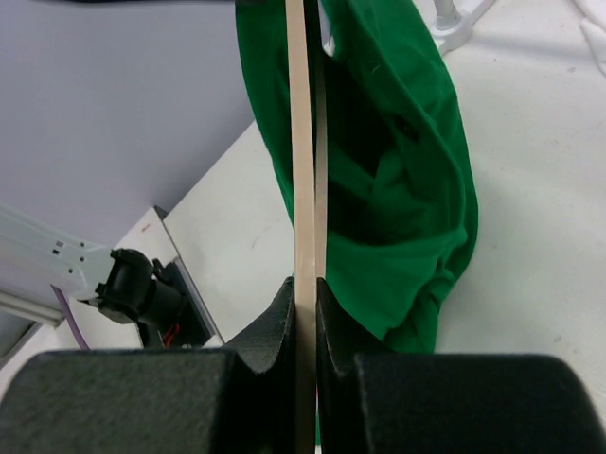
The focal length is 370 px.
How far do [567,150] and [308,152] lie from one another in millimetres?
381

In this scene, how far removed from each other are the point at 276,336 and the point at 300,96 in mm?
82

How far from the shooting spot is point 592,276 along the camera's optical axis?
322 millimetres

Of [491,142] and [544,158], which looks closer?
[544,158]

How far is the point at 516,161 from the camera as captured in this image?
1.355 ft

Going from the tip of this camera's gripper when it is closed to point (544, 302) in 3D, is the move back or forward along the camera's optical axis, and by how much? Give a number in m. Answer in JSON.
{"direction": "forward", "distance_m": 0.183}

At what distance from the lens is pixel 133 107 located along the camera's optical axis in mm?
675

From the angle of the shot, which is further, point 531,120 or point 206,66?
point 206,66

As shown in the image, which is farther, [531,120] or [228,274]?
[228,274]

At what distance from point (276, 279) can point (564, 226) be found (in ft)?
1.121

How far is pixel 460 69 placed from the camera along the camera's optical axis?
525mm

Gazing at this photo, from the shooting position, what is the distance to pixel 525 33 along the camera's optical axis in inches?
19.53

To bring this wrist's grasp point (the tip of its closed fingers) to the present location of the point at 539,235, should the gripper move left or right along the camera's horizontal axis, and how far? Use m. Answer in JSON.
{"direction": "right", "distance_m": 0.226}

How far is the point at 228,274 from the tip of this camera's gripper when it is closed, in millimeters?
443

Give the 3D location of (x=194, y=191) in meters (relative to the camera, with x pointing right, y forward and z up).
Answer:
(-0.233, 0.748, 0.083)

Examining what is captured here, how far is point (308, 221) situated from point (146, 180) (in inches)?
28.37

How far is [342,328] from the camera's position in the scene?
94mm

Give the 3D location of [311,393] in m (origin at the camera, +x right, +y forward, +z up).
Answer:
(0.000, 0.106, -0.046)

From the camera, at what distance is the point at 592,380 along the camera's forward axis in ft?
0.948

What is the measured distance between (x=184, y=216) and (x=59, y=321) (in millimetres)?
350

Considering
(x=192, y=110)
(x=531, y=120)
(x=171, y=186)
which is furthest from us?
(x=171, y=186)

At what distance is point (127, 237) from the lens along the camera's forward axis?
779 mm

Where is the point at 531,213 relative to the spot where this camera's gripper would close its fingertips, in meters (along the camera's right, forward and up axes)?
(0.227, 0.227, 0.038)

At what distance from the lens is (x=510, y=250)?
1.215 feet

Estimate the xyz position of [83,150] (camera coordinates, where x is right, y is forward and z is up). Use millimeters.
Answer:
(-410, 666, 148)

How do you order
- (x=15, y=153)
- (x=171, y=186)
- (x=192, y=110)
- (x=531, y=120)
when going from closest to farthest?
(x=531, y=120) → (x=15, y=153) → (x=192, y=110) → (x=171, y=186)

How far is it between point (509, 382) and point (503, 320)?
357 mm
